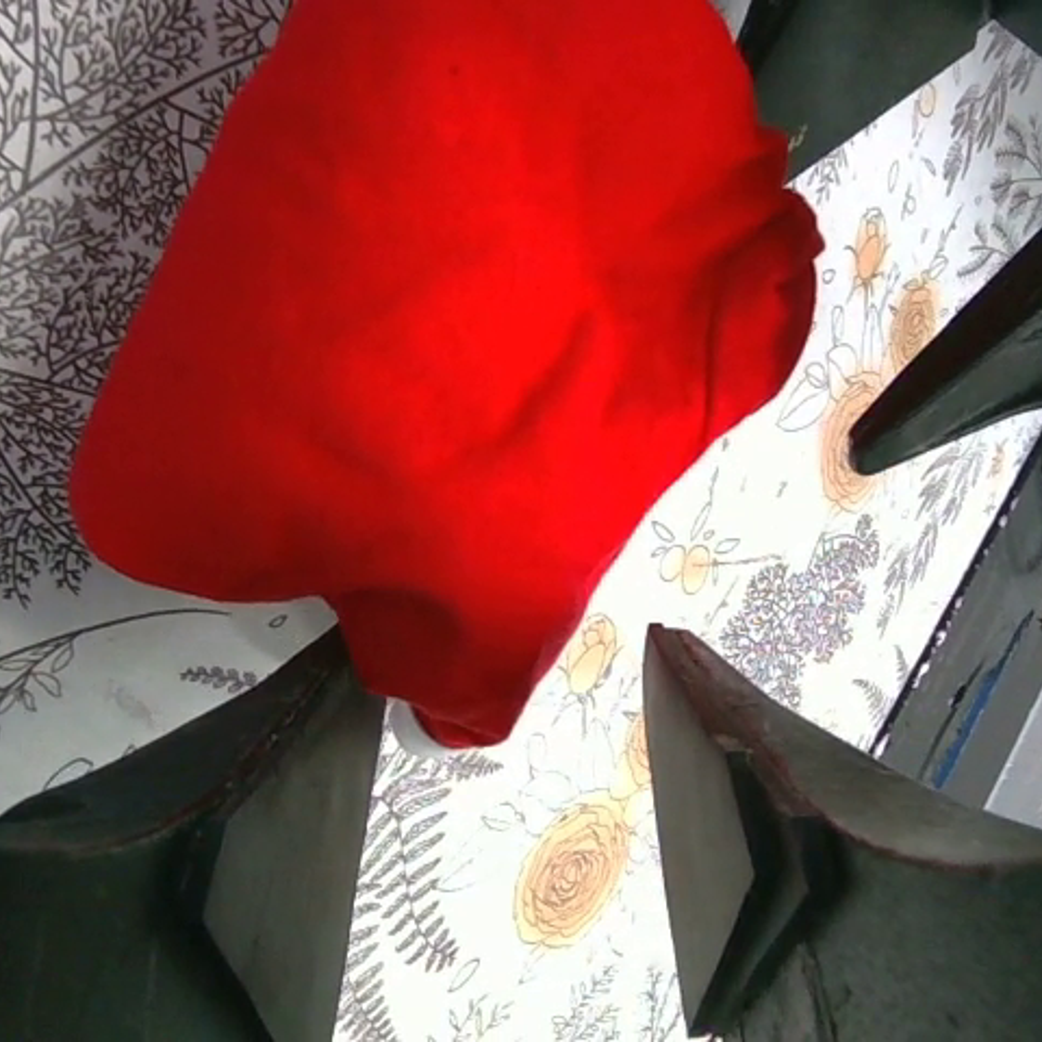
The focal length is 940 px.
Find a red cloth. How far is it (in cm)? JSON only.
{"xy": [478, 302], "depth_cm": 11.4}
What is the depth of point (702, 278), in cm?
14.1
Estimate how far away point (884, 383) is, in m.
0.280
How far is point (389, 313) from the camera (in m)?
0.107
